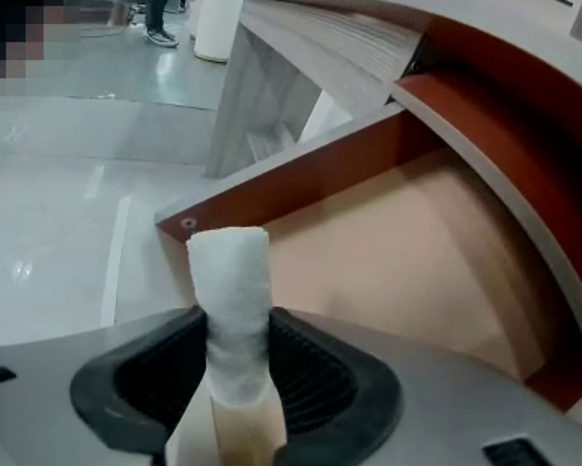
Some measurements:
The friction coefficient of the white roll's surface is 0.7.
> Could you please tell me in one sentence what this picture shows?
A gripper with dark pads holds a rolled white item above an open drawer with a light brown base and reddish-brown sides.
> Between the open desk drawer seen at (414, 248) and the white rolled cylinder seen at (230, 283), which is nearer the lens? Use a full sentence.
When the white rolled cylinder seen at (230, 283) and the open desk drawer seen at (414, 248) are compared by distance to the camera, the closer is the white rolled cylinder.
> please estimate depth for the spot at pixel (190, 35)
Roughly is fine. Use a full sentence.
Relative to the camera, the spot at pixel (190, 35) sits at a depth of 1458 millimeters.
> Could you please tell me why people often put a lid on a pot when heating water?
A lid keeps the heat in, so the water boils sooner.
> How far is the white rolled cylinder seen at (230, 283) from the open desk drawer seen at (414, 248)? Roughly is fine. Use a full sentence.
The segment joining the white rolled cylinder seen at (230, 283) and the open desk drawer seen at (414, 248) has a length of 121 millimeters.
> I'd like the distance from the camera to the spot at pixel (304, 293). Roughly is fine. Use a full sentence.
In camera coordinates, the spot at pixel (304, 293) has a depth of 162 millimeters.
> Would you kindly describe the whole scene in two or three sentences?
In the foreground, a gripper with black ribbed pads holds a white, soft-looking roll. Beneath and beyond it is an open drawer with reddish-brown sides and a pale brown base, pulled out from a piece of grey furniture. The floor is pale and shiny, and part of a person's leg and shoe can be seen in the background.
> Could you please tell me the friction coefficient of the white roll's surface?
It is 0.7.
